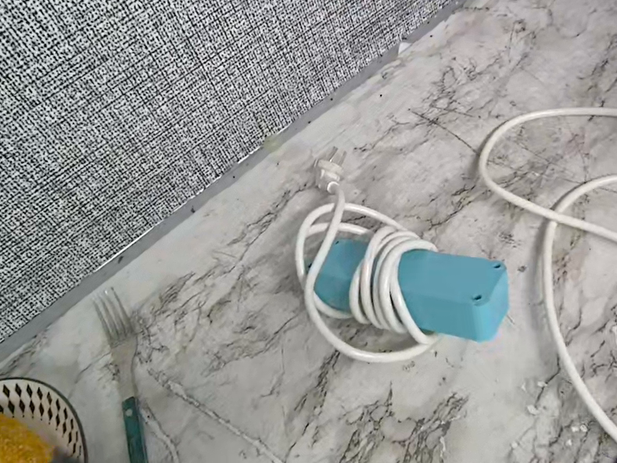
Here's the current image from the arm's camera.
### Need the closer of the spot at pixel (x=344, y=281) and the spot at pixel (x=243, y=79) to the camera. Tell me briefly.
That's the spot at pixel (x=344, y=281).

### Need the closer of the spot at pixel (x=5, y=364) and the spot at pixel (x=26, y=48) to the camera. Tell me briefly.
That's the spot at pixel (x=26, y=48).

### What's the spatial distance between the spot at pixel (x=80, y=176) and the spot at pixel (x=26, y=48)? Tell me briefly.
I get 12.4 cm.

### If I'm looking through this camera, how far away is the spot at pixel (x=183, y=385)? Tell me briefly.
The spot at pixel (x=183, y=385) sits about 45.1 cm away.

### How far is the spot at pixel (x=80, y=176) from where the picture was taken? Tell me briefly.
Approximately 51.7 cm.

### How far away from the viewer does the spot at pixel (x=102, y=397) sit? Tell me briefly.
The spot at pixel (x=102, y=397) sits about 46.6 cm away.

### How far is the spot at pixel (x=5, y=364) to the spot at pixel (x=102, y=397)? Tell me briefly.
Around 11.8 cm.

